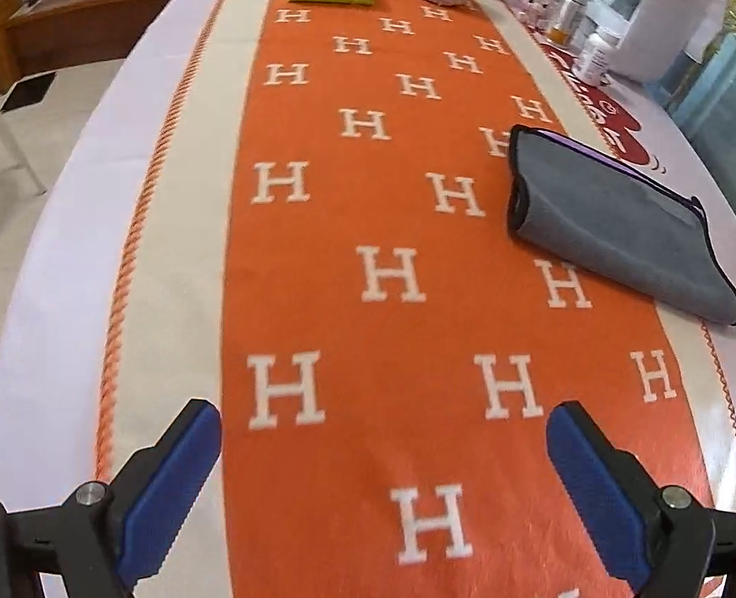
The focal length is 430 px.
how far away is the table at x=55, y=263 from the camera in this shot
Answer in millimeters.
269
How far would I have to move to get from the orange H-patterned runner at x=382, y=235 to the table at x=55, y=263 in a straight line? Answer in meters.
0.264
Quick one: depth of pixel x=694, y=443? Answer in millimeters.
279
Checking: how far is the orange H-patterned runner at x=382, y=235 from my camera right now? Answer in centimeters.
33.1
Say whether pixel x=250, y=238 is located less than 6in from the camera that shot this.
No.
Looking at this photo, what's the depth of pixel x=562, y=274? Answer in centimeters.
34.3
